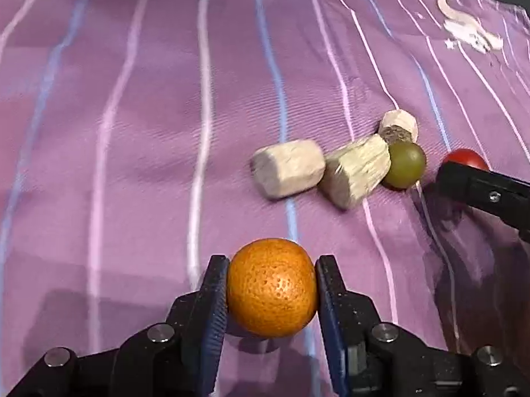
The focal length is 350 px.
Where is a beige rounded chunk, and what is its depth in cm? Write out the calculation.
Location: (292, 167)
Edges: (254, 178), (324, 157)
Apparent size = sqrt((324 - 254)^2 + (178 - 157)^2) = 73 px
Real size ≈ 3.3 cm
Distance = focal length * real size / apparent size = 350 * 3.3 / 73 = 15.8 cm
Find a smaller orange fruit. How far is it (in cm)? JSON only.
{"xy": [273, 298], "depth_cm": 10.0}
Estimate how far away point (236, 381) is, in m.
0.119
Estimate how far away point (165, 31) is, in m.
0.198
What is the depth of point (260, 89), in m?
0.189
